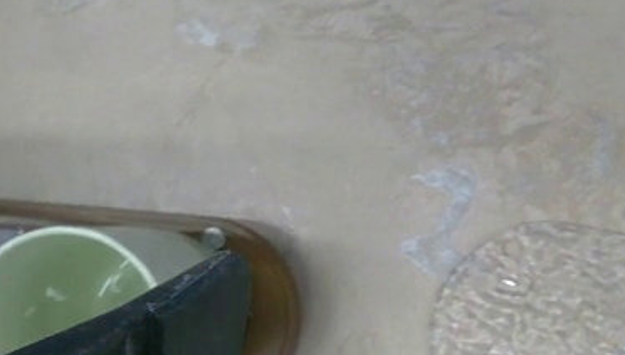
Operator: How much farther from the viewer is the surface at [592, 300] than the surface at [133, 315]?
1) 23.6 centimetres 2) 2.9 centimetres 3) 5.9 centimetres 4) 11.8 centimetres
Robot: 1) 23.6 centimetres
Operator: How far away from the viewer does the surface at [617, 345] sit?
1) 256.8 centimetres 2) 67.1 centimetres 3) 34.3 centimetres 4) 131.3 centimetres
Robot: 3) 34.3 centimetres
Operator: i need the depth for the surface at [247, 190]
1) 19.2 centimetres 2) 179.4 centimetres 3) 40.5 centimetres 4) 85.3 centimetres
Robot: 3) 40.5 centimetres
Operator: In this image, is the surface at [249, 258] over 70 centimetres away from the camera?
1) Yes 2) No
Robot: 2) No
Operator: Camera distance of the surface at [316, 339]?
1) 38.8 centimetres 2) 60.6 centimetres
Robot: 1) 38.8 centimetres
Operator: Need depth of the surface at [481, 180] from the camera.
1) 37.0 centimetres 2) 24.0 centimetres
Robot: 1) 37.0 centimetres
